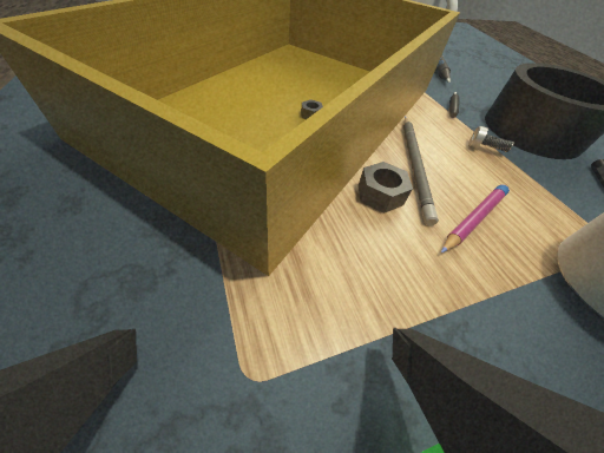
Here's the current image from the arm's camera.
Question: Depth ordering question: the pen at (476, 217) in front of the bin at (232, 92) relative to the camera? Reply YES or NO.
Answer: YES

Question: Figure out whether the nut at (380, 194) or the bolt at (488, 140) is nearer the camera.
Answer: the nut

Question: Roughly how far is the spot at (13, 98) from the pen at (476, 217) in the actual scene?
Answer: about 39.7 cm

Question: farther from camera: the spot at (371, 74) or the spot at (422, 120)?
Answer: the spot at (422, 120)

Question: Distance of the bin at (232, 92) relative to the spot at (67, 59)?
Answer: about 15.9 cm

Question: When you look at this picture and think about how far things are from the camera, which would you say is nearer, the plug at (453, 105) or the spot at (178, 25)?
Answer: the spot at (178, 25)

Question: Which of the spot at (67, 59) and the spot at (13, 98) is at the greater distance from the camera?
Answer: the spot at (13, 98)

